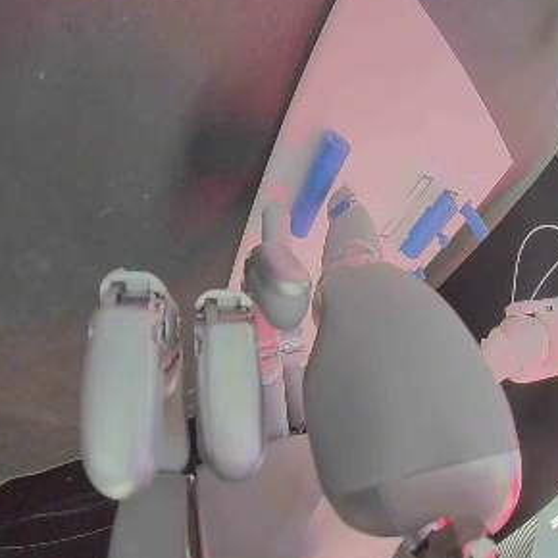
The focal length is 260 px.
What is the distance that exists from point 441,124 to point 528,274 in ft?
2.40

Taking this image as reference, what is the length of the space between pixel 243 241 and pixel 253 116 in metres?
0.06

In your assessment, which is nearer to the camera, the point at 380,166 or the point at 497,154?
the point at 380,166

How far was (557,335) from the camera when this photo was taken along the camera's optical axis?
0.24 metres

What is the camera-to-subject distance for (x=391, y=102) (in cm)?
11.8

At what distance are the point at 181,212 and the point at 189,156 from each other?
2.5 centimetres

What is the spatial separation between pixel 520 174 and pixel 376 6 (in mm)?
491

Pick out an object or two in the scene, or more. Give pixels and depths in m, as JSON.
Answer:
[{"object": "small blue peg", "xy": [322, 176], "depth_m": 0.118}]

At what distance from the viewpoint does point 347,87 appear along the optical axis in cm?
10.3

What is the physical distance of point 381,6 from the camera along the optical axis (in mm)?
78

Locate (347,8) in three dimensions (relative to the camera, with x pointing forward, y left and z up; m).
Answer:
(0.076, -0.022, 0.084)

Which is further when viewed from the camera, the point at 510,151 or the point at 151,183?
the point at 510,151

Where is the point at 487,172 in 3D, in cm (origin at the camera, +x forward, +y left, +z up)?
(24.0, -25.4, 11.0)

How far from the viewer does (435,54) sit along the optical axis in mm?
102

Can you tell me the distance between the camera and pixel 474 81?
126mm

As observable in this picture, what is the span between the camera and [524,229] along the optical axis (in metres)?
0.52

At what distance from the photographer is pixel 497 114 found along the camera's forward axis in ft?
0.54

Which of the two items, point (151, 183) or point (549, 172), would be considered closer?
point (151, 183)
